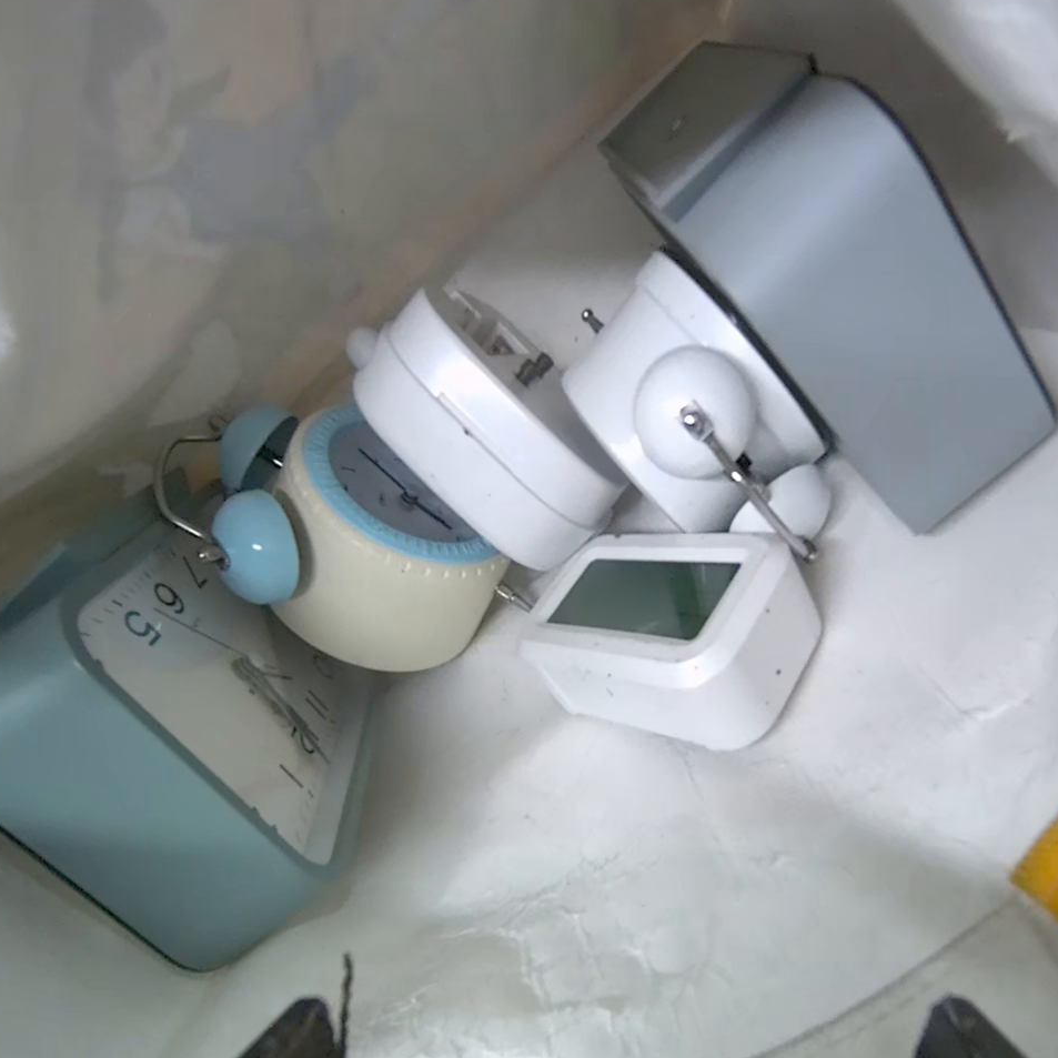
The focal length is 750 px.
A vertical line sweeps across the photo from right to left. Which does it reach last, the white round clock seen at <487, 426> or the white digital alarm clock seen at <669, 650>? the white round clock
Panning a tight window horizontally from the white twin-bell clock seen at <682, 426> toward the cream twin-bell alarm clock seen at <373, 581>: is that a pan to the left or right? left
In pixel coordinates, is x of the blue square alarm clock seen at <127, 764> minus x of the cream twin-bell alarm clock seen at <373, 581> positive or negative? negative
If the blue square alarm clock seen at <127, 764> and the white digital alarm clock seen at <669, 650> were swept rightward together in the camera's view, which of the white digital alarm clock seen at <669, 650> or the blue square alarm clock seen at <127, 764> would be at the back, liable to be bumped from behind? the blue square alarm clock
